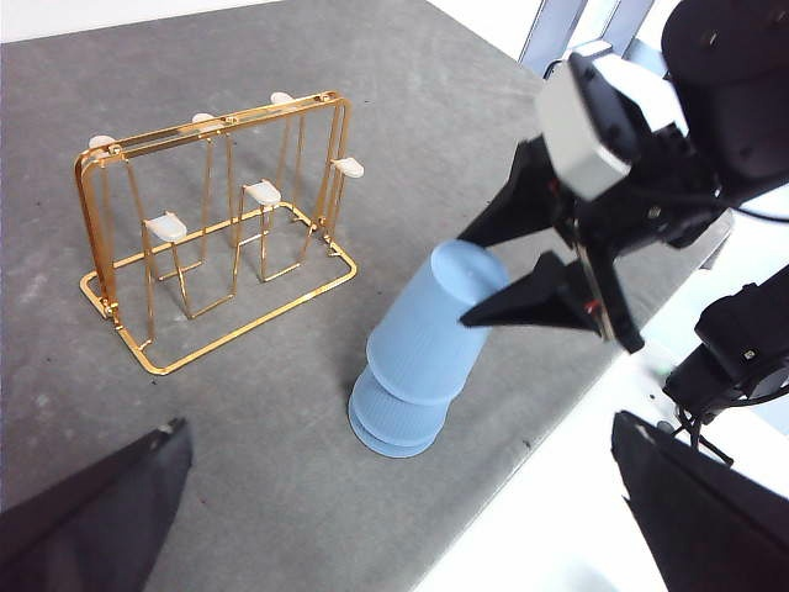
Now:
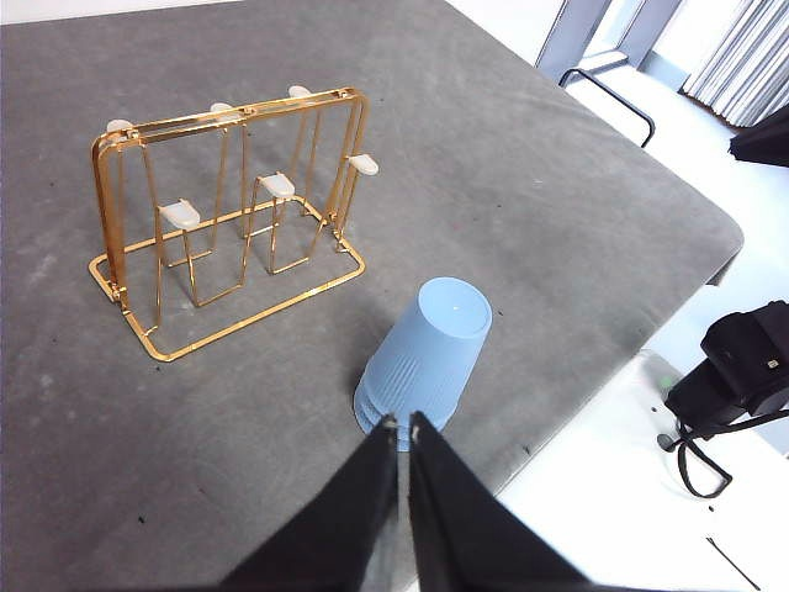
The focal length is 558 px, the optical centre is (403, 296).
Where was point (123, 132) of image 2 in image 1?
[105, 148]
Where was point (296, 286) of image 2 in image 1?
[289, 293]
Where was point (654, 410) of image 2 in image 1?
[652, 397]
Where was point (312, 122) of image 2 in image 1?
[296, 128]
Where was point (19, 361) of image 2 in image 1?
[14, 383]
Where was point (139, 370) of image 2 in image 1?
[136, 385]
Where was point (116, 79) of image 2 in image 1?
[98, 95]
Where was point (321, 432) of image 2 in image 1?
[320, 437]
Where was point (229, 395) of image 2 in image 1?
[227, 405]
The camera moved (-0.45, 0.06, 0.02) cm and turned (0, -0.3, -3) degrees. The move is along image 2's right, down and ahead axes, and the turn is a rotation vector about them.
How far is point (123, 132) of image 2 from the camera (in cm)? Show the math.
Same point in image 1: (105, 148)
Lens distortion: small
Without the rotation = (105, 148) rotated by (0, 0.3, 3) degrees = (117, 133)
Disparity in x = 117 - 123 = -6 px, too small to triangulate
Depth by eye ≈ 38.4 cm
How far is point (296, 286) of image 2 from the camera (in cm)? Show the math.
Same point in image 1: (289, 293)
Lens distortion: small
Without the rotation = (289, 293) rotated by (0, 0.3, 3) degrees = (292, 287)
Disparity in x = 292 - 296 = -4 px, too small to triangulate
Depth by eye ≈ 56.3 cm
